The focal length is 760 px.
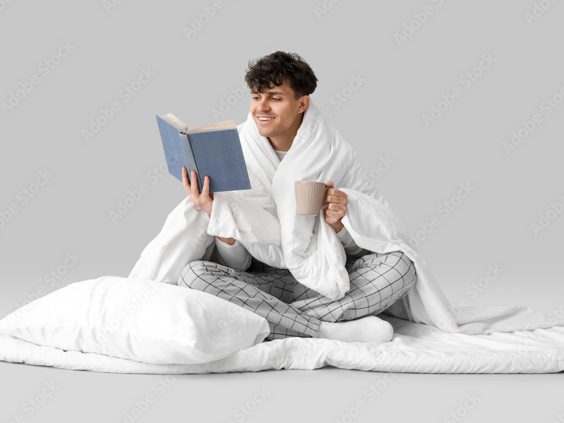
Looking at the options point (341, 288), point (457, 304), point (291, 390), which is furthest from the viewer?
point (457, 304)

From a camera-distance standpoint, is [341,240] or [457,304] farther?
[457,304]

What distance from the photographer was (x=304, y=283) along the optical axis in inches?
144

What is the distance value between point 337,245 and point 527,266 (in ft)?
10.7

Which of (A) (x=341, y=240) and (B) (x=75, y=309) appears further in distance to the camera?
(A) (x=341, y=240)

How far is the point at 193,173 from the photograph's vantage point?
3496 millimetres

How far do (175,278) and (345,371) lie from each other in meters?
1.01

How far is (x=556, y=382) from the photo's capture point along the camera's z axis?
3053 millimetres

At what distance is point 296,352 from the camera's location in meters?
3.27

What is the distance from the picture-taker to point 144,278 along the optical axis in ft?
12.3

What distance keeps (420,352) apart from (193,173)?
4.24 feet

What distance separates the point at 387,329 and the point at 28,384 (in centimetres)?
159

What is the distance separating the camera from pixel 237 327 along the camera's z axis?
3167 mm

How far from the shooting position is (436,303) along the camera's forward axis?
377 centimetres

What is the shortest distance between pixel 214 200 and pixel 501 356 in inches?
57.5

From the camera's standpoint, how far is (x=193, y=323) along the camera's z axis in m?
3.01

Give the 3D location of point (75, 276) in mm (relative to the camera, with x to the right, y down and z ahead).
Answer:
(-1536, 485, 5643)

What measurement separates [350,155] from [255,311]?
0.99 meters

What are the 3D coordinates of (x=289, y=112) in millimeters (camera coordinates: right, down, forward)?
(38, -493, 3779)

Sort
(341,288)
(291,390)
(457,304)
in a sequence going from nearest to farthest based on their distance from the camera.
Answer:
(291,390) → (341,288) → (457,304)

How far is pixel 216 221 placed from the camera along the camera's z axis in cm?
358

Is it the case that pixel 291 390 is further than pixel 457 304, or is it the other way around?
pixel 457 304

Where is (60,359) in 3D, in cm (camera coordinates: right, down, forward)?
(-93, 62, 318)
